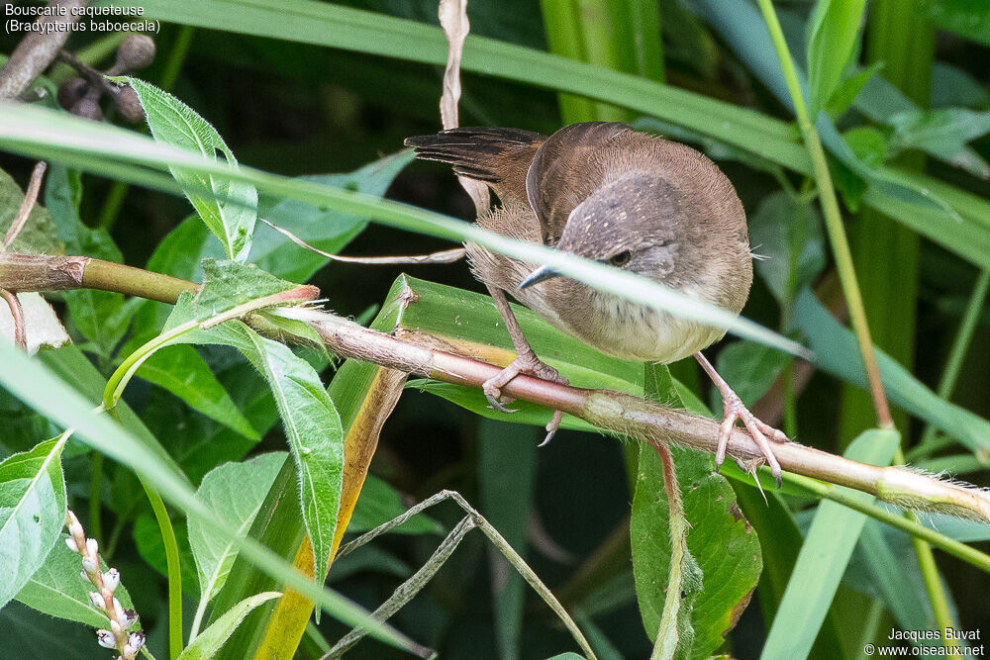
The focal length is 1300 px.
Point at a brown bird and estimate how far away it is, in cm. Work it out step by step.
Location: (614, 229)
Endpoints: (462, 128), (786, 439)
Size in pixels = √((786 - 462)² + (439 - 128)²) = 449 px
Physical size ≈ 8.0 cm
Depth = focal length · physical size / size in pixels = 1300 · 8.0 / 449 = 23.2 cm
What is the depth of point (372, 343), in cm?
17.6
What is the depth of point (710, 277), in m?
0.229
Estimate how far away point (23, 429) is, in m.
0.212
